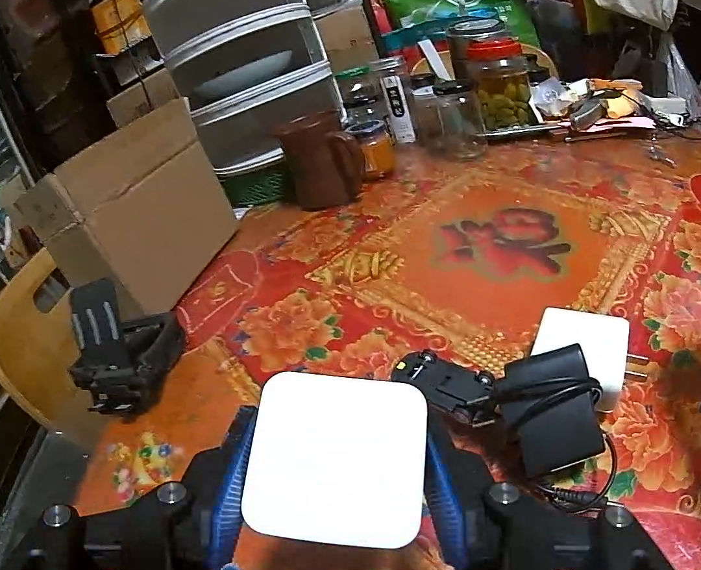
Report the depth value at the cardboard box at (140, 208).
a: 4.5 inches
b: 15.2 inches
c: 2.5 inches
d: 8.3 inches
b: 15.2 inches
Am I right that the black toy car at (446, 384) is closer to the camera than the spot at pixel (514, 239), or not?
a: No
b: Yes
b: Yes
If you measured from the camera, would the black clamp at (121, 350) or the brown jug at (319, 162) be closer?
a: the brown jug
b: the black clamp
b: the black clamp
